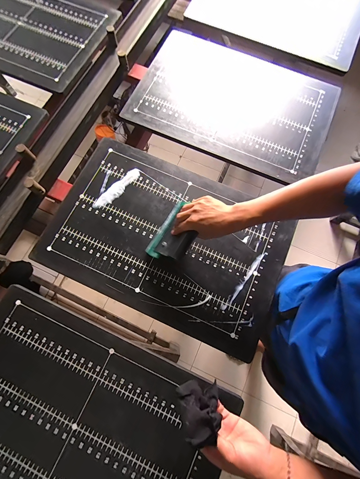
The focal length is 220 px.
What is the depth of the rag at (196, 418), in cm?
37.7
